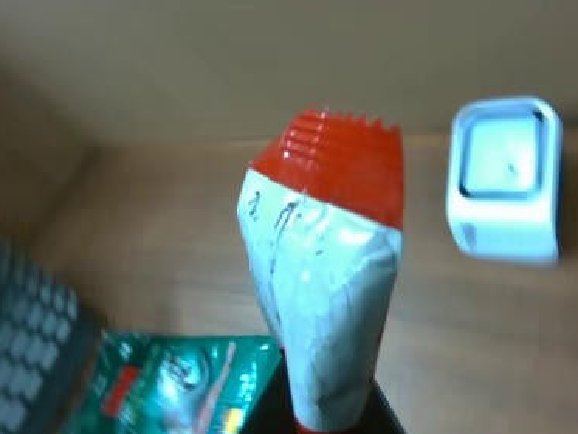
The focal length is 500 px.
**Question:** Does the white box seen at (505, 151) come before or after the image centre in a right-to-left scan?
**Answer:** before

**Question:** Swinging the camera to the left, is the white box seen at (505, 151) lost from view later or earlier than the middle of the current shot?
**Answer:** earlier

